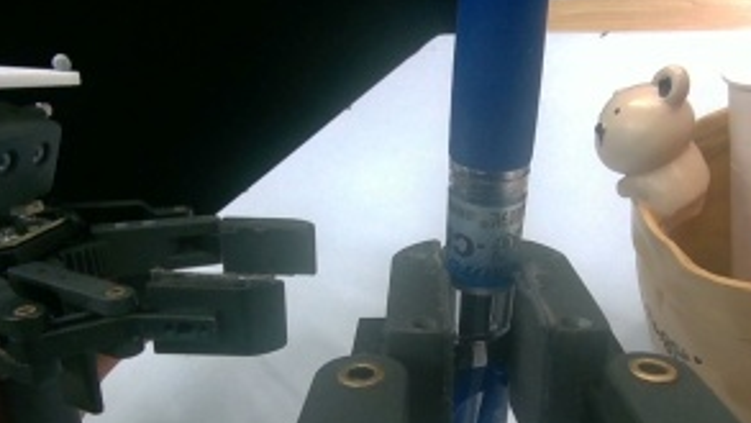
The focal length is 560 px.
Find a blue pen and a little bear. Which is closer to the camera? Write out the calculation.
Blue pen: pixel (501, 157), depth ~ 7.3 cm
Little bear: pixel (644, 144), depth ~ 14.7 cm
Depths: 7.3 < 14.7
Closer to the camera: blue pen
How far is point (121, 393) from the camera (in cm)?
34.0
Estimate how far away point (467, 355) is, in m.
0.092
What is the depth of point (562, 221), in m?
0.284
